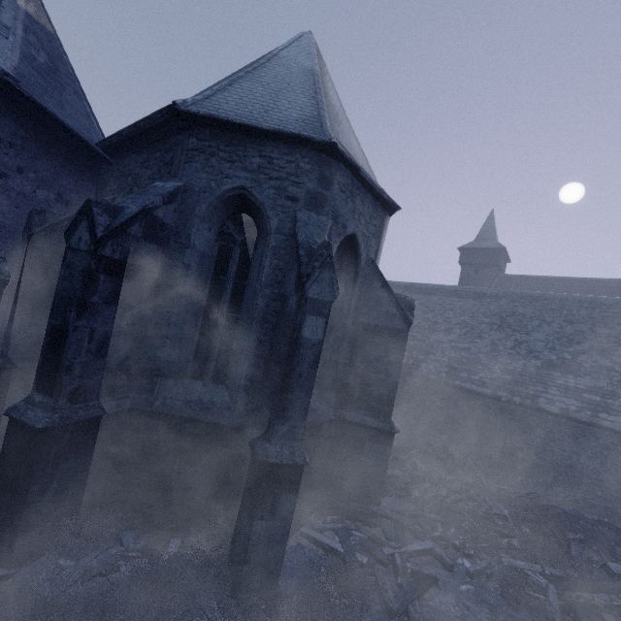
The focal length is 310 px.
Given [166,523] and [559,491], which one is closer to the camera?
[166,523]

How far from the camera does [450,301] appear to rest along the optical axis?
21.0m

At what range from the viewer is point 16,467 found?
4094 millimetres

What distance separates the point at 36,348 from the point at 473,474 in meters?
13.3

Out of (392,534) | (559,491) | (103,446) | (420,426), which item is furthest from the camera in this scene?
(420,426)

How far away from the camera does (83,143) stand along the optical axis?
6.96m

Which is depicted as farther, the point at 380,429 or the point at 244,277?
the point at 380,429

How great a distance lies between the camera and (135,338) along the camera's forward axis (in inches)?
206

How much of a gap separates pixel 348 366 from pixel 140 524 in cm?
495

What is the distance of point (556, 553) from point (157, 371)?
30.8 feet

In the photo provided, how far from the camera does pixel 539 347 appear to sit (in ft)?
50.5

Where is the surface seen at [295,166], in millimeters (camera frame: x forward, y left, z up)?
(5586, 271, 2592)

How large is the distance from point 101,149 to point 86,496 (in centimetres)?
763

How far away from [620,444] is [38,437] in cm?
1689

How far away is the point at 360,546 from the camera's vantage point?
629 cm

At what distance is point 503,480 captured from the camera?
11.3 metres

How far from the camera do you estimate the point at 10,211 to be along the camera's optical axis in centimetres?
617

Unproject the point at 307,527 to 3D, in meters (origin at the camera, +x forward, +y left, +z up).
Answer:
(6.41, 0.07, -4.48)

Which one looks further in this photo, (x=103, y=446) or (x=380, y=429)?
(x=380, y=429)

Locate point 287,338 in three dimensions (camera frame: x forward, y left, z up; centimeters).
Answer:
(477, 35, -43)

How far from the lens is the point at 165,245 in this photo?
5438 millimetres

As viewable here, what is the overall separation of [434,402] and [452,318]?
6.11 m

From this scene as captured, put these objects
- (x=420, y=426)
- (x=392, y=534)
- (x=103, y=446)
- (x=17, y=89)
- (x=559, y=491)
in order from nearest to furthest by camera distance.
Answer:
(x=103, y=446), (x=17, y=89), (x=392, y=534), (x=559, y=491), (x=420, y=426)
